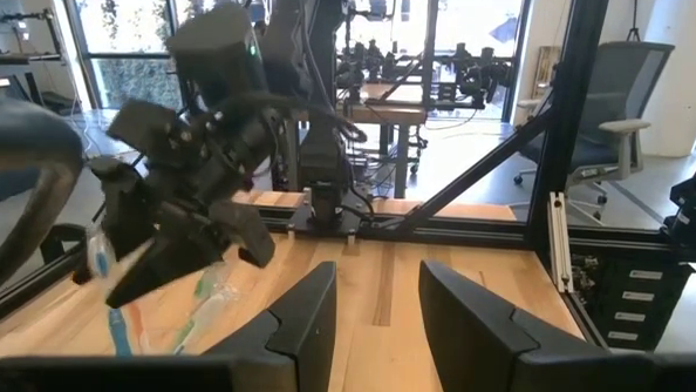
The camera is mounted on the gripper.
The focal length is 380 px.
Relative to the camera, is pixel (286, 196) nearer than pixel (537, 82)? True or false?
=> True
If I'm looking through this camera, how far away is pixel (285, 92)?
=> 368 millimeters
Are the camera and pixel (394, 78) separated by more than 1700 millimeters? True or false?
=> True
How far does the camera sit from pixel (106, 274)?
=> 282 millimeters
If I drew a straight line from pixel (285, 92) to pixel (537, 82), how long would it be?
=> 4499 millimeters
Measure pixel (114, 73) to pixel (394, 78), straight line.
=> 4155 millimeters
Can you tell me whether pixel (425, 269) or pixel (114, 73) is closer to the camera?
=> Pixel (425, 269)
